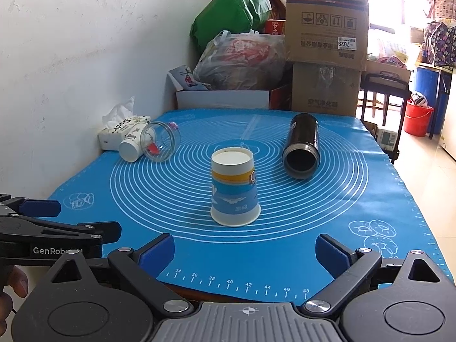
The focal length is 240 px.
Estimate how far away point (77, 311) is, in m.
0.044
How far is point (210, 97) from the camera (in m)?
0.818
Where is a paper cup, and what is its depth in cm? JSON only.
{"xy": [236, 207], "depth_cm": 29.5}
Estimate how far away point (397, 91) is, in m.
0.716
